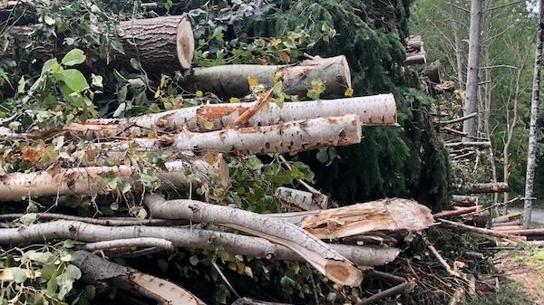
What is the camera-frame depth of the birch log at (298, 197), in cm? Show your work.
Edges: (274, 194), (327, 204)
True size across the view ~ 31.1 cm
Size in pixels = sqrt((327 - 274)**2 + (204 - 194)**2) = 54 px
Focal length ~ 560 px
Depth = focal length * true size / size in pixels = 560 * 31.1 / 54 = 322.5 cm
